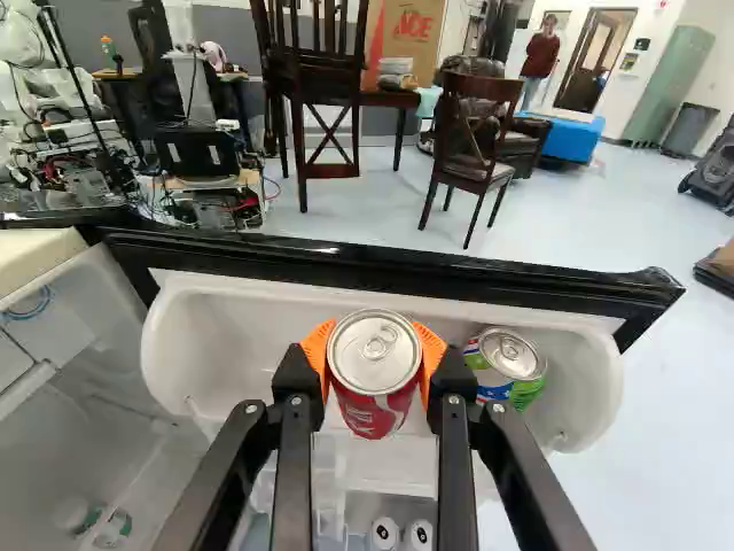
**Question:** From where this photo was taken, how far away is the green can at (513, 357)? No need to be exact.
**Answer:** Looks like 218 mm.

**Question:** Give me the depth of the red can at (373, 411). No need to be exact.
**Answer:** It's 167 mm away.

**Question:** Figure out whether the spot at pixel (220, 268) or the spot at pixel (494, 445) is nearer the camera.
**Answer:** Going with the spot at pixel (494, 445).

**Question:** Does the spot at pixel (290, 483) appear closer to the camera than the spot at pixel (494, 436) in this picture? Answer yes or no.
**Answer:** Yes

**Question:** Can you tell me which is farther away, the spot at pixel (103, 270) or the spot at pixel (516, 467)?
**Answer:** The spot at pixel (103, 270) is further.

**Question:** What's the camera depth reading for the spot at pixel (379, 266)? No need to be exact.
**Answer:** Somewhere near 210 mm.

